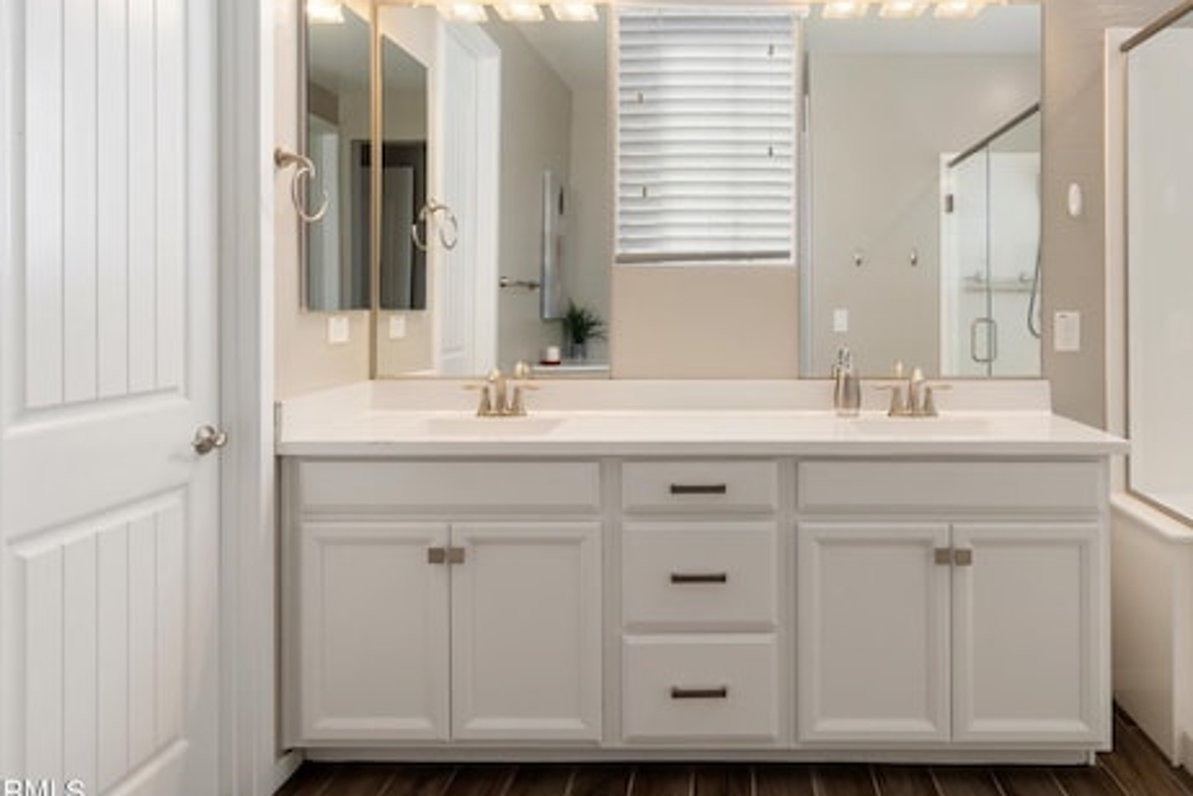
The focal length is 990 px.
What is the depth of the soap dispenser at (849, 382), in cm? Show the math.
Edges: (847, 349), (847, 415)
Actual span ≈ 18.5 cm
Span in pixels = 415 − 349 = 66 px
Distance = focal length × actual span / span in pixels = 990 × 18.5 / 66 = 277.5 cm
